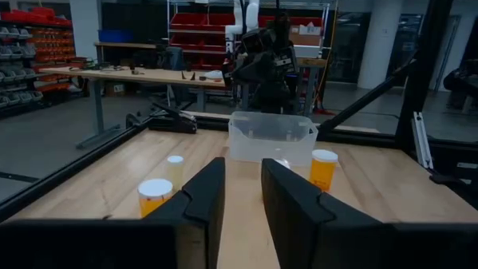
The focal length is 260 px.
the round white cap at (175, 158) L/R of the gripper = left
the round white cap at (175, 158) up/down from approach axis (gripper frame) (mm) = 143 down
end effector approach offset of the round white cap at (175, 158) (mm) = 298
